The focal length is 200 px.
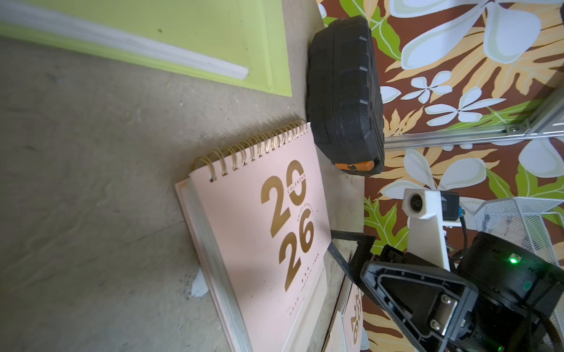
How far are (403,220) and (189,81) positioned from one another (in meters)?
0.66

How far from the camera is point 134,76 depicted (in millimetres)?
80

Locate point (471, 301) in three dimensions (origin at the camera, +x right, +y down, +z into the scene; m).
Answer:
(0.157, 0.098, 0.162)

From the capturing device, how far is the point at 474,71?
0.38m

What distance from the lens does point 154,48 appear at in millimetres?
73

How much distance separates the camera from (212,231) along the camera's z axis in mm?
98

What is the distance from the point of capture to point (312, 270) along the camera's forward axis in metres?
0.19

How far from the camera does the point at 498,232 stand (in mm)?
426

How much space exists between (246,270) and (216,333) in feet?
0.13

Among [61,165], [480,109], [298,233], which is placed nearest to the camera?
[61,165]

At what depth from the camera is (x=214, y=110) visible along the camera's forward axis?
113mm

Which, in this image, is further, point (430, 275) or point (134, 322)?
point (430, 275)

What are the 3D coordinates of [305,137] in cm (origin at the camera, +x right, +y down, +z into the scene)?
(2.4, -3.7, 19.9)

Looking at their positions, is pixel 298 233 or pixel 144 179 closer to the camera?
pixel 144 179

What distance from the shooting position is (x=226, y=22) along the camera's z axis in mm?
101

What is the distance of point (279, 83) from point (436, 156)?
25.06 inches

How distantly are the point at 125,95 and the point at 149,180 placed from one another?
0.03m

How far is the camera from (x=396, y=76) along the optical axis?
0.42 metres

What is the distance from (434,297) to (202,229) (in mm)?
198

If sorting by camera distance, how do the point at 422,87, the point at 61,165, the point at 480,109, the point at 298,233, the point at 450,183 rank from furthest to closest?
the point at 450,183, the point at 480,109, the point at 422,87, the point at 298,233, the point at 61,165

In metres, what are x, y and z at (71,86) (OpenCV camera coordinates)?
(-0.069, -0.028, 0.064)

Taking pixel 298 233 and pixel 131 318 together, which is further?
pixel 298 233

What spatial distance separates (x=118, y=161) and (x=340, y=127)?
186 mm
